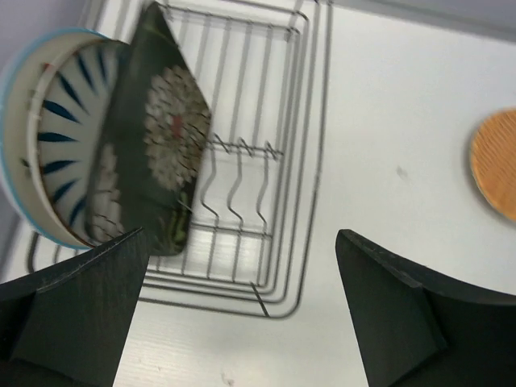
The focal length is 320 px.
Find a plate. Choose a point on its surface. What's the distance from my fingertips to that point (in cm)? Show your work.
Where the fingertips would meet: pixel (243, 234), depth ~ 14.9 cm
Plate: pixel (72, 96), depth ~ 25.6 cm
Ahead = object depth - fingertip depth = 25.6 - 14.9 = 10.7 cm
Right of the fingertips ~ -14.4 cm
Down from the fingertips ~ -10.1 cm
Straight-line distance = sqrt(ahead**2 + right**2 + down**2) = sqrt(10.7**2 + (-14.4)**2 + (-10.1)**2) = 20.6 cm
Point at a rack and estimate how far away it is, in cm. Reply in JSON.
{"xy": [256, 56], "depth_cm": 46.3}
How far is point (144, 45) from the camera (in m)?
0.241
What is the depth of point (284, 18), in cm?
48.4
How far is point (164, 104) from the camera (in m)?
0.294
